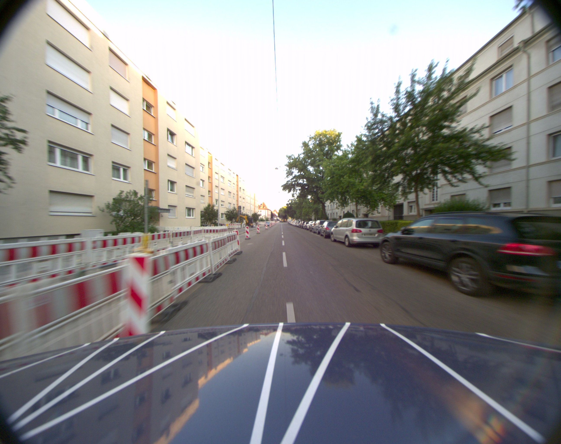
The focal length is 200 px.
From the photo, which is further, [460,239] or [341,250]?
[341,250]

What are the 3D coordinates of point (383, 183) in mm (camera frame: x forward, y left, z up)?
(13859, -7177, 2853)

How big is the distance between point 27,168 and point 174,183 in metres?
12.8

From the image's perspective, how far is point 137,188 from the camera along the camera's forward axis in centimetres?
1699

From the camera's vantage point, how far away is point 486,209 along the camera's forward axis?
14.1 meters

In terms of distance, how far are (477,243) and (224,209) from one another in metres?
44.5

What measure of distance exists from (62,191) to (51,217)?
163 centimetres

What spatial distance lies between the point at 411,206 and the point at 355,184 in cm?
1158

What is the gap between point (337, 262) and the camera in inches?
297

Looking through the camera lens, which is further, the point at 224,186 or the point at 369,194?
the point at 224,186

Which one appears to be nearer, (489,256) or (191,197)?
(489,256)

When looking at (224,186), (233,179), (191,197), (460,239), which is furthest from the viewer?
(233,179)

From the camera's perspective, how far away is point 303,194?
131 ft

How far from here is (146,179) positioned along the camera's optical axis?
18564 millimetres

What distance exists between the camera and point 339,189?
76.2ft

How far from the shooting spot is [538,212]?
13.1 m

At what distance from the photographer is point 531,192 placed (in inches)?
530

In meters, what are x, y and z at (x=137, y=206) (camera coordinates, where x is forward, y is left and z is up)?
(14.06, 10.31, 1.25)

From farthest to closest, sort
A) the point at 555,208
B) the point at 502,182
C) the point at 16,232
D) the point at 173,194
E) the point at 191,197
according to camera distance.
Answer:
the point at 191,197
the point at 173,194
the point at 502,182
the point at 555,208
the point at 16,232

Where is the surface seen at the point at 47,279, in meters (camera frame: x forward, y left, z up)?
(5.86, 6.96, -1.64)

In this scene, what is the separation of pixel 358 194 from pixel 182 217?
66.7 ft

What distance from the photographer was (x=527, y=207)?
13641mm

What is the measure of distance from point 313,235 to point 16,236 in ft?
65.2
